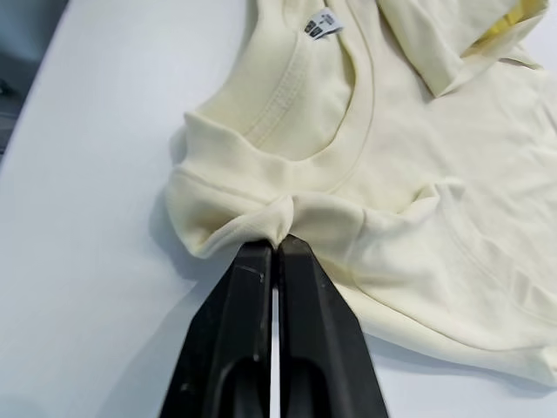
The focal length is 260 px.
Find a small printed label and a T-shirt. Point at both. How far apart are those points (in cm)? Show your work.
Small printed label: at (324, 23), depth: about 12.5 cm
T-shirt: at (389, 141), depth: about 13.9 cm
Gap across the image: about 6.3 cm
Depth gap = 13.9 - 12.5 = 1.4 cm
Distance = sqrt(gap across the image^2 + depth gap^2) = sqrt(6.3^2 + 1.4^2) = 6.5 cm
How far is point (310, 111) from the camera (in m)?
0.115
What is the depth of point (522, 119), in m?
0.218
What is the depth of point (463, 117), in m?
0.178
